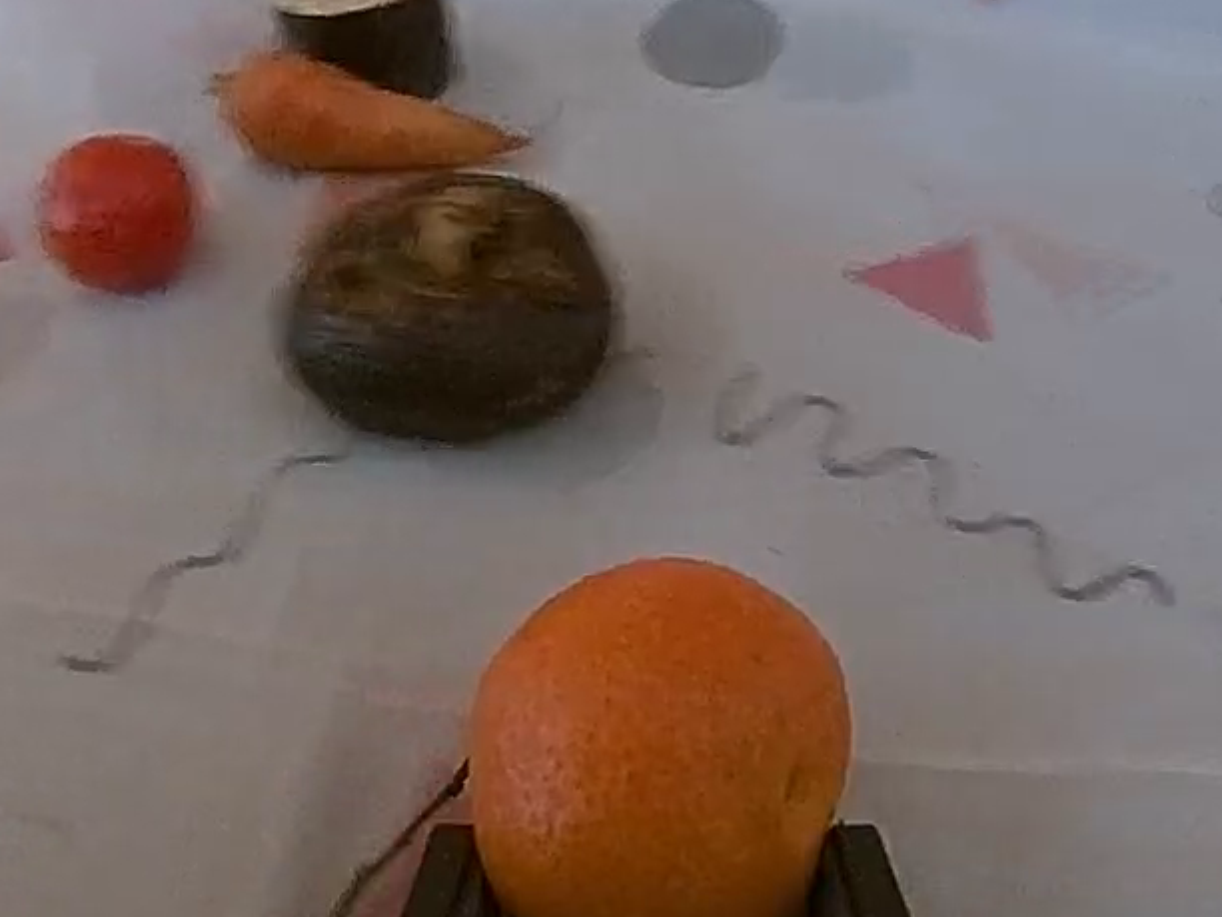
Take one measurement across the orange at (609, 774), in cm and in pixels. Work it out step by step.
Actual size ~ 3.6 cm
Edges: (470, 774), (845, 774)
Apparent size = 845 - 470 = 375 px
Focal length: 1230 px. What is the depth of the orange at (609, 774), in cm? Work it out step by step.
Depth = focal length * actual size / apparent size = 1230 * 3.6 / 375 = 11.8 cm
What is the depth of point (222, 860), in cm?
13.1
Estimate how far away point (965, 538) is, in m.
0.16
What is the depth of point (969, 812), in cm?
13.5
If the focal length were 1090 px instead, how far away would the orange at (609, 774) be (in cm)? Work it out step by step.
Depth = focal length * actual size / apparent size = 1090 * 3.6 / 375 = 10.5 cm
